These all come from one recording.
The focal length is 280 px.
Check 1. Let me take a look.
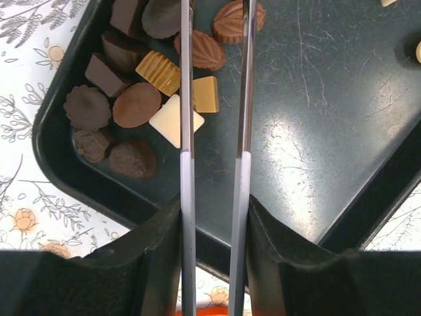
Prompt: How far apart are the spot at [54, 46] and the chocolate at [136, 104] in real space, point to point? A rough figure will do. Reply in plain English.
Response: Straight-line distance, the spot at [54, 46] to the chocolate at [136, 104]: 0.08 meters.

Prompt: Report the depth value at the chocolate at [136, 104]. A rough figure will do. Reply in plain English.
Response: The image puts the chocolate at [136, 104] at a depth of 0.19 meters.

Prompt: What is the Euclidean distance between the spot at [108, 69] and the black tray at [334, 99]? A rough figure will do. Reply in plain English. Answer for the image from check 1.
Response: The vector from the spot at [108, 69] to the black tray at [334, 99] has a length of 0.15 meters.

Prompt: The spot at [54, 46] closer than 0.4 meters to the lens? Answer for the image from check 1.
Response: yes

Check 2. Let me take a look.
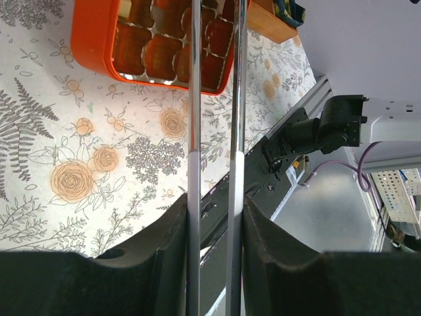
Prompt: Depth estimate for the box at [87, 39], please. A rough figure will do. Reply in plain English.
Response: The box at [87, 39] is at a depth of 0.24 meters.

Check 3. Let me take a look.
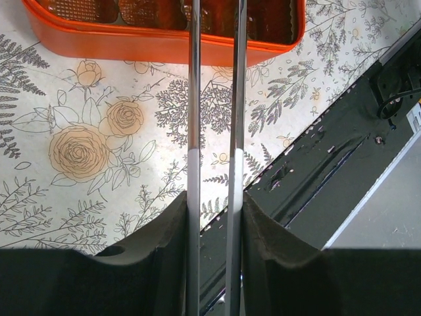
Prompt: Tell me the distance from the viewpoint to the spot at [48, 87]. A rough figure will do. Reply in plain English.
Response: The camera is separated from the spot at [48, 87] by 0.20 meters.

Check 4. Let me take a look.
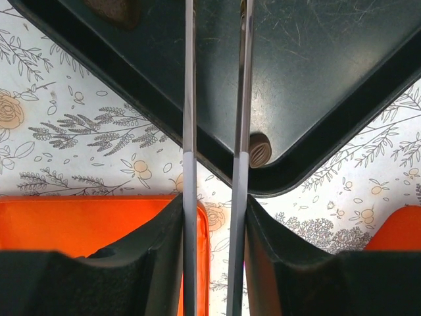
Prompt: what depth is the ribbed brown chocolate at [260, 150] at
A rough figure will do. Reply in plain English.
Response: The estimated depth of the ribbed brown chocolate at [260, 150] from the camera is 0.21 meters.

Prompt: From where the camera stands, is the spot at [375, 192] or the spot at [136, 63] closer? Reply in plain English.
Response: Checking the spot at [375, 192] against the spot at [136, 63], the one with less depth is the spot at [136, 63].

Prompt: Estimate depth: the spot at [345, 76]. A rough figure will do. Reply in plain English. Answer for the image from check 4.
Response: The scene depth at the spot at [345, 76] is 0.20 meters.

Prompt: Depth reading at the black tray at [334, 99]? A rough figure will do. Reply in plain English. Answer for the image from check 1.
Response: Relative to the camera, the black tray at [334, 99] sits at a depth of 0.20 meters.

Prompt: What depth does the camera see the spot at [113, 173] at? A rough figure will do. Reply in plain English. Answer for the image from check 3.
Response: The depth of the spot at [113, 173] is 0.22 meters.

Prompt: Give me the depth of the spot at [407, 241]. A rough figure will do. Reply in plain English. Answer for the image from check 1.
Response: Measured from the camera, the spot at [407, 241] is 0.22 meters away.

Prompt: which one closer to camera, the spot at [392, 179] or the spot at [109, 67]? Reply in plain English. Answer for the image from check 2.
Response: Between the spot at [109, 67] and the spot at [392, 179], the nearer to the camera turns out to be the spot at [109, 67].

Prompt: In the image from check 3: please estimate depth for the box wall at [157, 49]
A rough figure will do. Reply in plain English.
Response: The box wall at [157, 49] lies at roughly 0.20 meters from the camera.

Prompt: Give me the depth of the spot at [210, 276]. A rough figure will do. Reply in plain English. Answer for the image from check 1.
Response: The spot at [210, 276] has a depth from the camera of 0.24 meters.

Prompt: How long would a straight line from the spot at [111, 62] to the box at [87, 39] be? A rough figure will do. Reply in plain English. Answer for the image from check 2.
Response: Going straight from the spot at [111, 62] to the box at [87, 39] covers 0.03 meters.

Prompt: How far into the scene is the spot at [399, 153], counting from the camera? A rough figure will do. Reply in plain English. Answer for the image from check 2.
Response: Measured from the camera, the spot at [399, 153] is 0.78 meters away.

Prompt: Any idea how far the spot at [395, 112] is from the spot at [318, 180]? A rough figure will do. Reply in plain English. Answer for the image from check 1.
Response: A straight line from the spot at [395, 112] to the spot at [318, 180] would be 0.07 meters long.

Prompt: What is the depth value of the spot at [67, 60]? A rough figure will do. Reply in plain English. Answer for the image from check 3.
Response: The image puts the spot at [67, 60] at a depth of 0.20 meters.

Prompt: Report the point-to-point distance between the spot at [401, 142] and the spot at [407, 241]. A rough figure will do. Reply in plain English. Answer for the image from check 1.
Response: The distance from the spot at [401, 142] to the spot at [407, 241] is 0.08 meters.

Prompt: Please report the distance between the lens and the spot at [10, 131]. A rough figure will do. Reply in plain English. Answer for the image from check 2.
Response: The spot at [10, 131] is at a depth of 0.25 meters.

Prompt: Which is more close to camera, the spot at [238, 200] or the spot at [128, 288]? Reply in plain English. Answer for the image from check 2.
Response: Of the two, the spot at [238, 200] and the spot at [128, 288], the one nearest the camera is the spot at [128, 288].

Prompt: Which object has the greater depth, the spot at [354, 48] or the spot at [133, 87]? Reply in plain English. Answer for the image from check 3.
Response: Of the spot at [354, 48] and the spot at [133, 87], the camera is farther from the spot at [354, 48].

